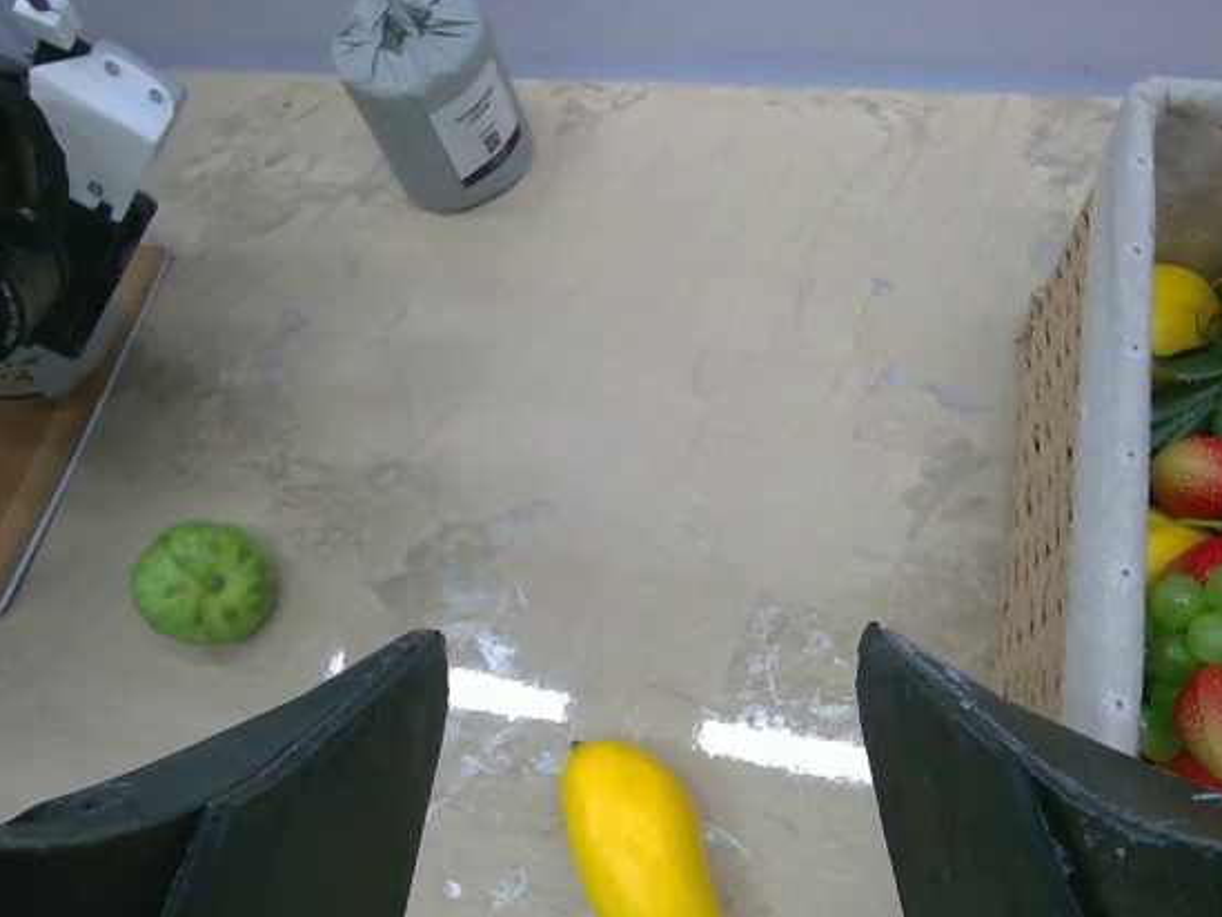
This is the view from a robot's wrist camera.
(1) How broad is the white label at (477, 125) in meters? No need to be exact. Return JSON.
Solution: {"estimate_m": 0.06}
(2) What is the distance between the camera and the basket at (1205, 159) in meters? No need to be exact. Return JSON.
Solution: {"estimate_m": 0.40}
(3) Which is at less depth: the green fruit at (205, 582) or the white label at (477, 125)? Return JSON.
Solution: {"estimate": "green fruit"}
